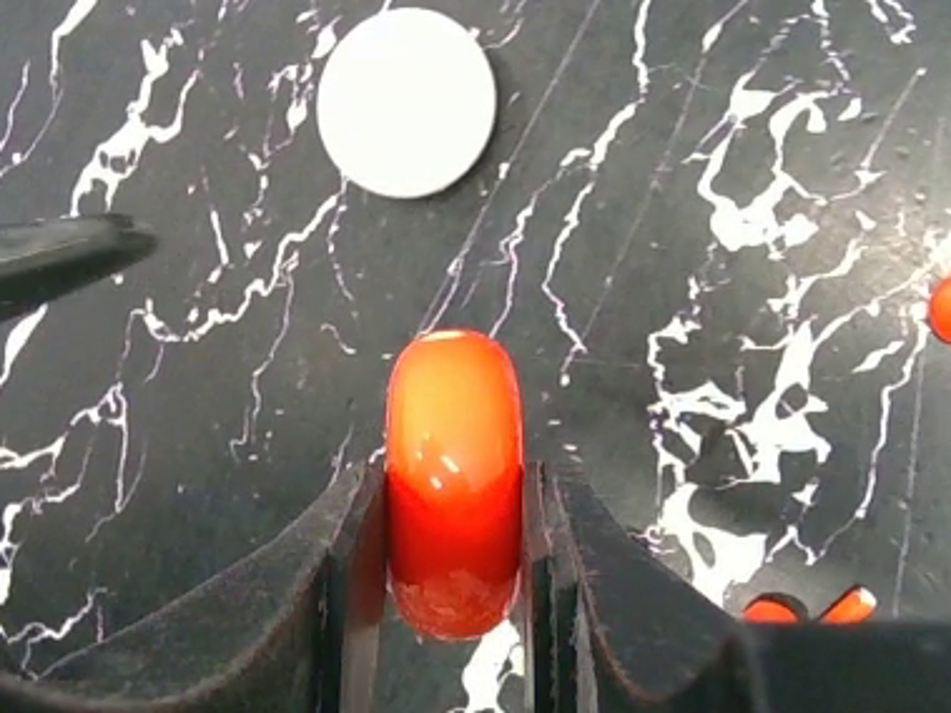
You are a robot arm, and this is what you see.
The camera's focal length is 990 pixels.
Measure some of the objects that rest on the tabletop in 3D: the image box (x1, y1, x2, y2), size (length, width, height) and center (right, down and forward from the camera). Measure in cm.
- white round disc: [316, 8, 497, 198]; [4.8, 4.7, 1.7]; [-1.6, -6.7, 26.9] cm

